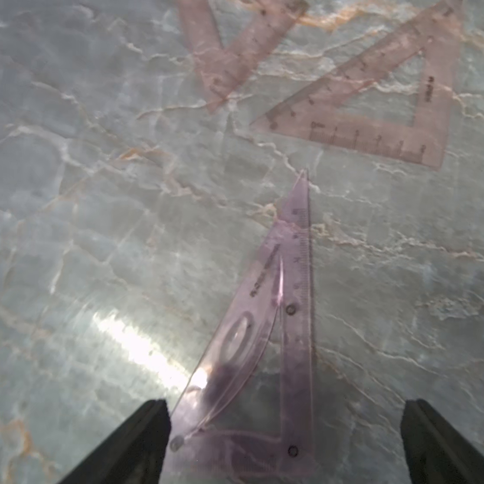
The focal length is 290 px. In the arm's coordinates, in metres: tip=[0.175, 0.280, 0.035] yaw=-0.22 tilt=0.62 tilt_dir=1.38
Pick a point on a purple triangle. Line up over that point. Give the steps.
Purple triangle: at (297, 289)
Going straight down, the gripper lands at: (284, 397)
Gap right in the picture ≈ 0.005 m
Gap up in the picture ≈ 0.041 m
Picture right, in the arm's axes = (cos(yaw), sin(yaw)) = (cos(-0.22), sin(-0.22)) = (0.976, -0.218)
Picture up, in the arm's axes = (-sin(yaw), cos(yaw)) = (0.218, 0.976)
Move = gap right * picture right + gap up * picture up = 0.005 * (0.976, -0.218) + 0.041 * (0.218, 0.976) = (0.014, 0.039) m
Target = tip + move = (0.175, 0.280) + (0.014, 0.039) = (0.189, 0.319) m
Length of the move = sqrt(0.014^2 + 0.039^2) = 0.041 m
Already lined up (within 0.02 m)? 0.041 >= 0.02, so no
